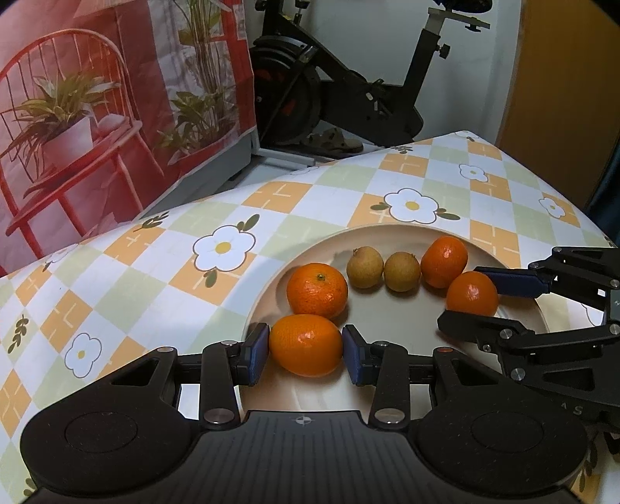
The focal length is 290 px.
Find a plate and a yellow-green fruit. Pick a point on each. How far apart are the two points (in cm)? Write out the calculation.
Plate: pixel (382, 314), depth ≈ 18.5 cm
Yellow-green fruit: pixel (364, 266), depth ≈ 18.7 cm
Gap in the image plane ≈ 3.3 cm
Depth gap = 18.7 - 18.5 = 0.2 cm
Straight-line distance = sqrt(gap in the image plane^2 + depth gap^2) = sqrt(3.3^2 + 0.2^2) = 3.3 cm
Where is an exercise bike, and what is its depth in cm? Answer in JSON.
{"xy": [291, 97], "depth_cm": 101.5}
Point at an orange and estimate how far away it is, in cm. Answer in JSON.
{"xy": [304, 343], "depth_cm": 14.3}
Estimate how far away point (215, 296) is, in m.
0.209
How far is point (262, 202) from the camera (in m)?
0.281
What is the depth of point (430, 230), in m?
0.202
